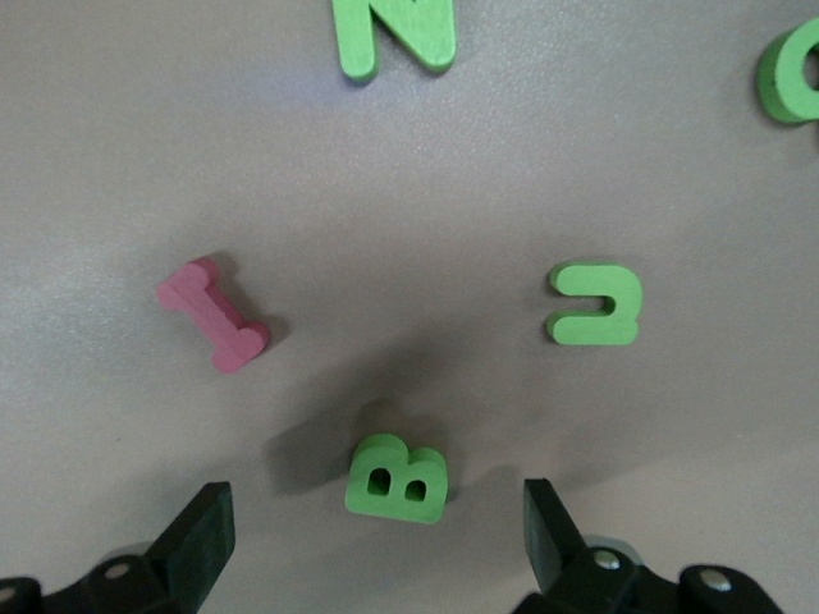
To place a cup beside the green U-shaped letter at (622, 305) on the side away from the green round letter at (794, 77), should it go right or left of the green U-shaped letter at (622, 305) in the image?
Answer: Left.
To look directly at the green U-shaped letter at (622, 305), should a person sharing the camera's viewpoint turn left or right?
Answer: Right.
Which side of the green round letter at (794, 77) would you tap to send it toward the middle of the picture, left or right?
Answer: Right.
